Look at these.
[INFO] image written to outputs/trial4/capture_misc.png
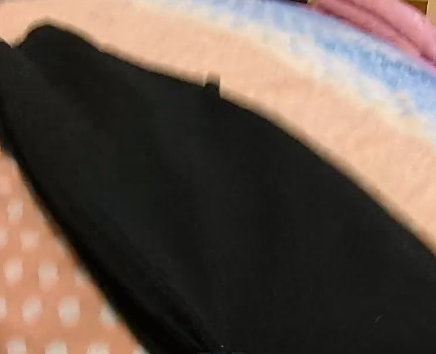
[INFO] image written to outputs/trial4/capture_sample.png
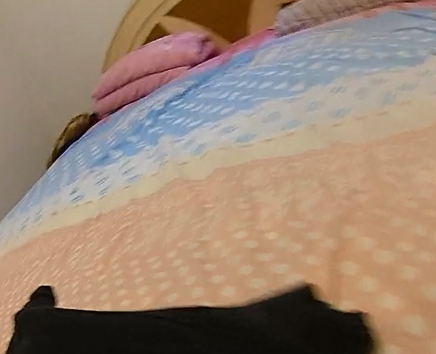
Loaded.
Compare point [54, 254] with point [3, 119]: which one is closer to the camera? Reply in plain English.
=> In this photo, of point [54, 254] and point [3, 119], the one closer to the camera is point [54, 254].
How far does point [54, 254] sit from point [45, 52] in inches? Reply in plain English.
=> The vector from point [45, 52] to point [54, 254] has a length of 78.0 inches.
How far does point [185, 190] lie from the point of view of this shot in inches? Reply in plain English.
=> Along the camera's viewing axis, point [185, 190] is 16.7 inches out.
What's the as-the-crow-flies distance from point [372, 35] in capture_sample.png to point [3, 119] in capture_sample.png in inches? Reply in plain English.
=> In the real scene, point [372, 35] in capture_sample.png and point [3, 119] in capture_sample.png are separated by 82.2 inches, point to point.
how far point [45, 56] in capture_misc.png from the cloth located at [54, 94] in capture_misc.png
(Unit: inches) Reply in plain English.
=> The 3D distance between point [45, 56] in capture_misc.png and the cloth located at [54, 94] in capture_misc.png comes to 3.3 inches.
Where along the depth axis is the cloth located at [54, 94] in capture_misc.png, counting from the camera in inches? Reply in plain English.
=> Seen from the camera, the cloth located at [54, 94] in capture_misc.png lies at a depth of 9.7 inches.
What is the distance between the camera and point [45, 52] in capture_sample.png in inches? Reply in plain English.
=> Relative to the camera, point [45, 52] in capture_sample.png sits at a depth of 79.8 inches.
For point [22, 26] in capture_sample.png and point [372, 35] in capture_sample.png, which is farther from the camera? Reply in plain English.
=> Of the pair point [22, 26] in capture_sample.png and point [372, 35] in capture_sample.png, the one farther out is point [22, 26] in capture_sample.png.
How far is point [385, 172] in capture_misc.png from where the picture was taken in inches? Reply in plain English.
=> Seen from the camera, point [385, 172] in capture_misc.png lies at a depth of 11.4 inches.
